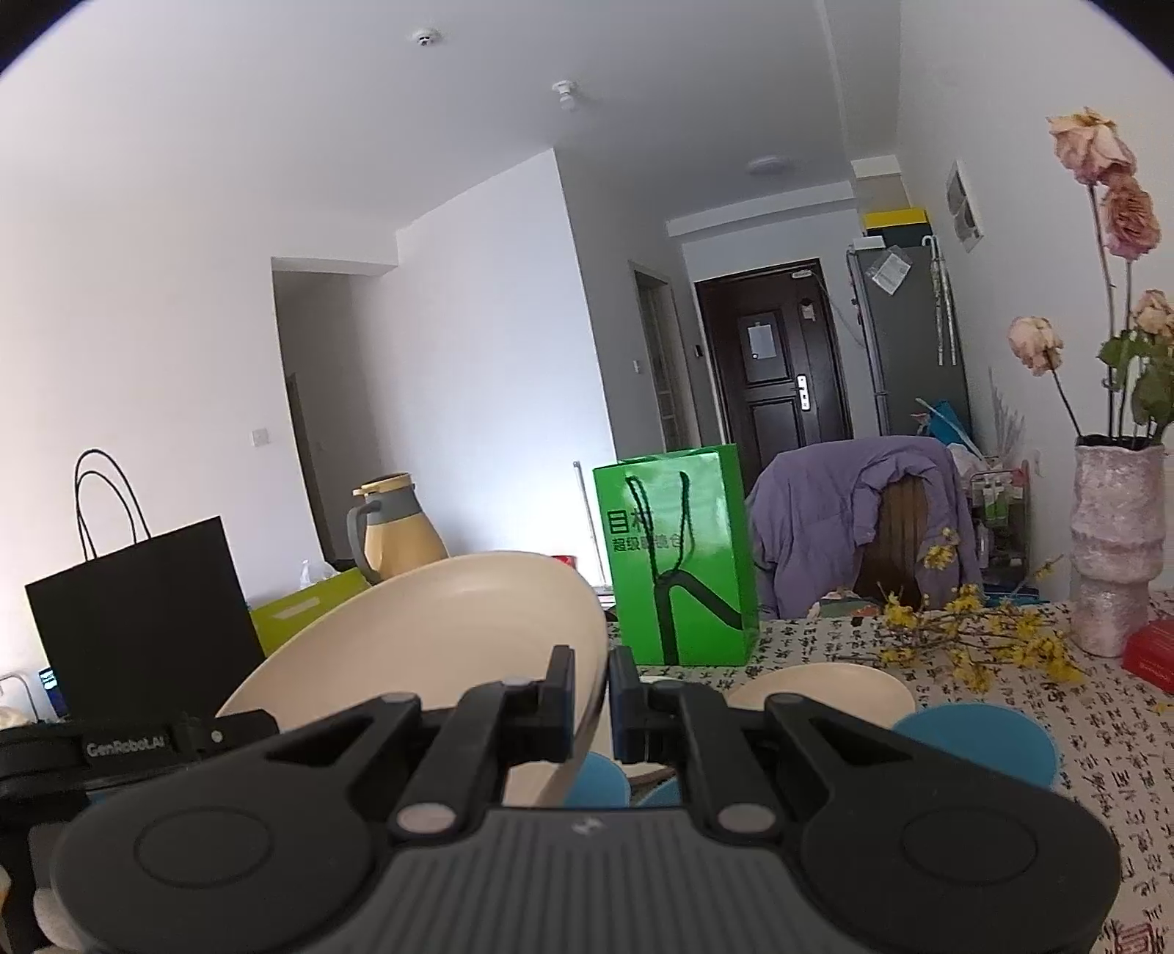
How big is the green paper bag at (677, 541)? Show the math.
Physical size ≈ 28.4 cm
Endpoints: (664, 454), (697, 664)
Size in pixels = √((697 - 664)² + (664 - 454)²) = 213 px
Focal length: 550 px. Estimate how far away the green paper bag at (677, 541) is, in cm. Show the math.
Distance from the camera = focal length · physical size / size in pixels = 550 · 28.4 / 213 = 73.3 cm
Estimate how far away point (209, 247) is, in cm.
216.6
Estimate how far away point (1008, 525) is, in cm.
166.1
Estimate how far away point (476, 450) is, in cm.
358.1
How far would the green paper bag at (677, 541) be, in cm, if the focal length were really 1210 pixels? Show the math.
Distance from the camera = focal length · physical size / size in pixels = 1210 · 28.4 / 213 = 161.3 cm
